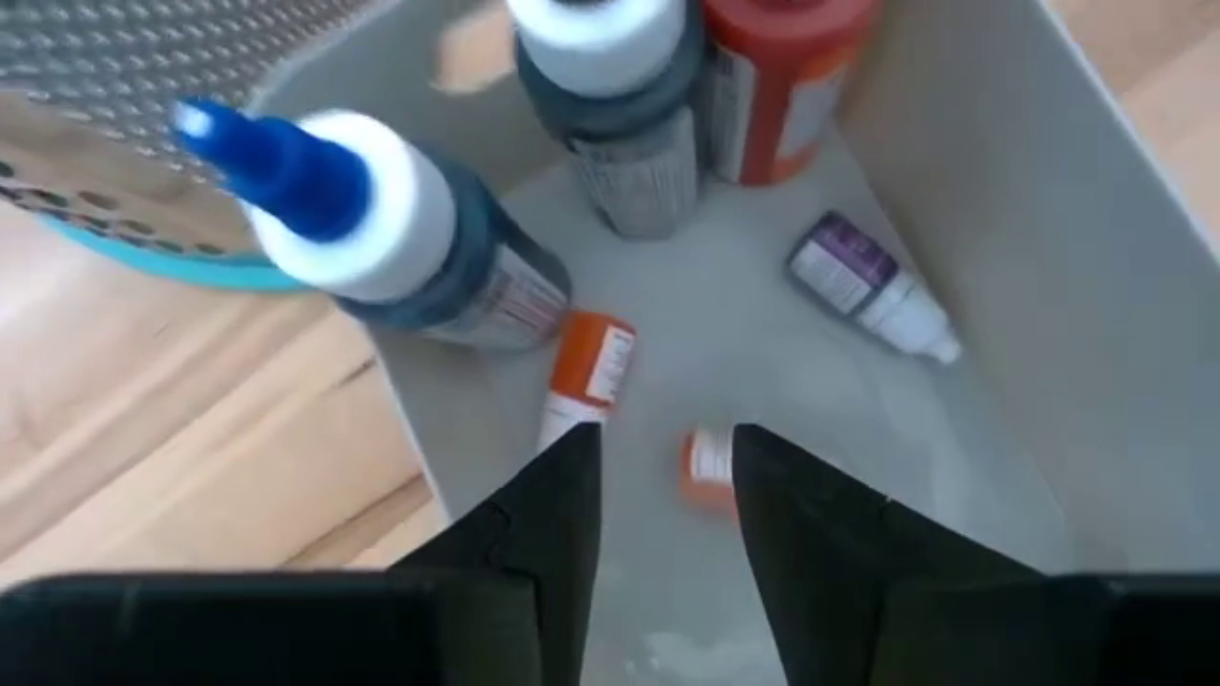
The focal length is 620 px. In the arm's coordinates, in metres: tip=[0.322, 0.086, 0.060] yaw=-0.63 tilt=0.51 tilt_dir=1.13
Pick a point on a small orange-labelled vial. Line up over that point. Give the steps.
Small orange-labelled vial: pixel (710, 467)
Where the gripper would land: (676, 452)
Offset right in the image ≈ 0.009 m
Offset up in the image ≈ -0.004 m
Image right, in the arm's axes = (cos(yaw), sin(yaw)) = (cos(-0.63), sin(-0.63)) = (0.808, -0.589)
Image up, in the arm's axes = (-sin(yaw), cos(yaw)) = (0.589, 0.808)
Move = offset right × image right + offset up × image up = 0.009 × (0.808, -0.589) + (-0.004) × (0.589, 0.808) = (0.005, -0.009) m
Goal = tip + move = (0.322, 0.086) + (0.005, -0.009) = (0.327, 0.077) m
Distance to move = √(0.005² + (-0.009)²) = 0.010 m
Lined up before the move (within 0.02 m)? 0.010 < 0.02, so yes
